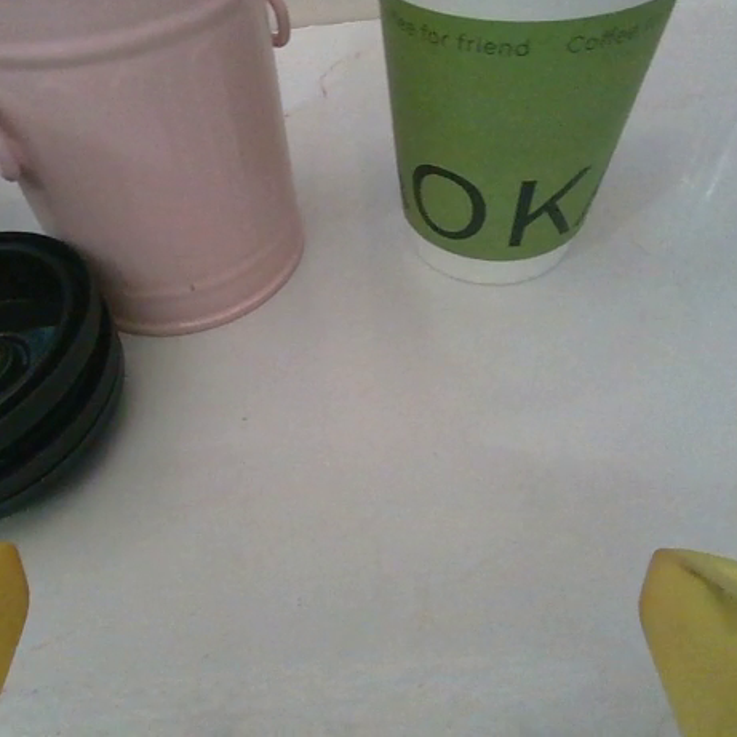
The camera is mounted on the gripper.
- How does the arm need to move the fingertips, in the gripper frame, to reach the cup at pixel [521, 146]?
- Right 5.2 centimetres, then up 4.6 centimetres, then forward 11.2 centimetres
